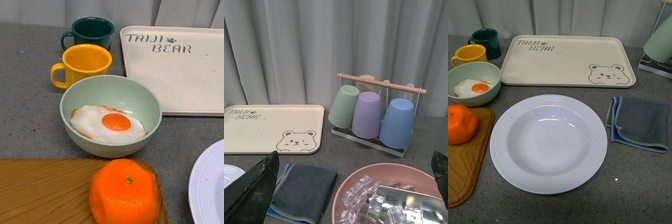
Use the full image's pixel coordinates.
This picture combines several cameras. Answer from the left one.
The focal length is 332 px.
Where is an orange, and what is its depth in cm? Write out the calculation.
Position in the image: (124, 197)
Endpoints: (89, 198), (158, 198)
Size in the image = 158 − 89 = 69 px
Physical size ≈ 7.0 cm
Depth = focal length × physical size / size in the image = 332 × 7.0 / 69 = 33.7 cm
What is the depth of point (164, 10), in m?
0.696
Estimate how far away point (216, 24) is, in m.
0.718
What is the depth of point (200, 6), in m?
0.700
